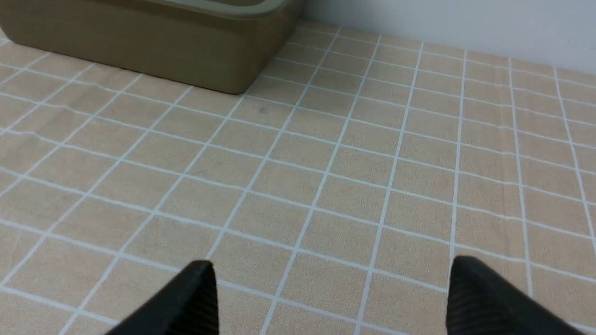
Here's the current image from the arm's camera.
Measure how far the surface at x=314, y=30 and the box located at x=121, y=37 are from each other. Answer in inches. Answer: Measured point to point, the surface at x=314, y=30 and the box located at x=121, y=37 are 8.8in apart.
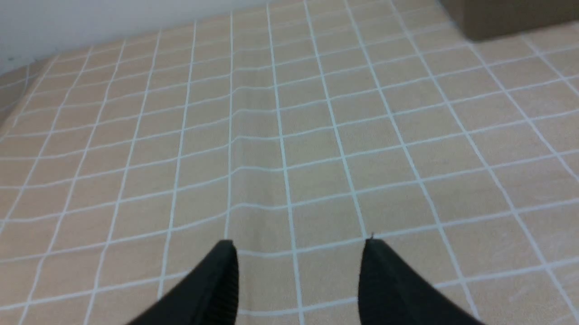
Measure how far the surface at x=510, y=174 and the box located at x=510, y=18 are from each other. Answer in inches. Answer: Measured point to point, the surface at x=510, y=174 and the box located at x=510, y=18 are 6.9in apart.
